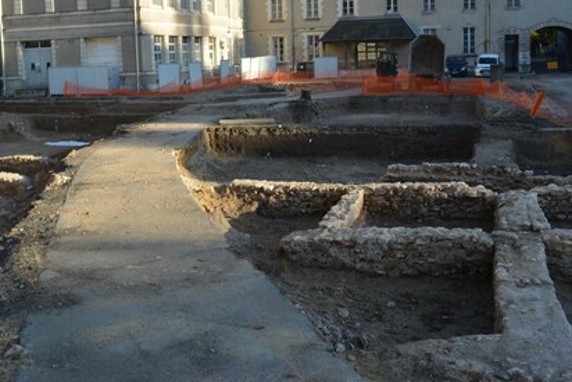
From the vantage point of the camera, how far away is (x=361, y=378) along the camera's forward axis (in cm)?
576

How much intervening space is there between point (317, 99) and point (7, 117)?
38.7 feet

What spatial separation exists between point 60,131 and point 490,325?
23.5 m

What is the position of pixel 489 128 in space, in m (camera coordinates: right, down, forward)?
(5.56, -1.73, 21.91)

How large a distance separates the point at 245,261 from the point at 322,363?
2910mm

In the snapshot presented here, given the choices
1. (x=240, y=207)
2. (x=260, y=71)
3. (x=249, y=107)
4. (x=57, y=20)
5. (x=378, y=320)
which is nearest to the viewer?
(x=378, y=320)

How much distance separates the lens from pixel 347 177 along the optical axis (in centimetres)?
1915

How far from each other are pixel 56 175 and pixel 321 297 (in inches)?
301

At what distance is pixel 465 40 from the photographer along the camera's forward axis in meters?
47.5

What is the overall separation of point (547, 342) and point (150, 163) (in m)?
10.4

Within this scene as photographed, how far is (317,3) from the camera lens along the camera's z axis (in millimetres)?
48890

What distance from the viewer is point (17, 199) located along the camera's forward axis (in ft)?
51.0

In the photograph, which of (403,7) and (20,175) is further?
(403,7)

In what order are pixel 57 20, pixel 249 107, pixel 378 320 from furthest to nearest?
pixel 57 20 > pixel 249 107 > pixel 378 320

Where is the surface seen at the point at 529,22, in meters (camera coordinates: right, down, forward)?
(14.24, -9.86, 46.55)

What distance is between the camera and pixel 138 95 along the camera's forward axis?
32.4 meters

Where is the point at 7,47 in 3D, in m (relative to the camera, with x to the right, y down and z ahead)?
(-13.16, -6.75, 36.12)

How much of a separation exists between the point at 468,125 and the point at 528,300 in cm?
1518

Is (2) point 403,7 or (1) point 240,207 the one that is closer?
(1) point 240,207

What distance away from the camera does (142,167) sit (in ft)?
50.3

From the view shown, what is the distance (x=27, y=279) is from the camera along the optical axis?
26.4 feet

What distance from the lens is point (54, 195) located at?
1309 centimetres
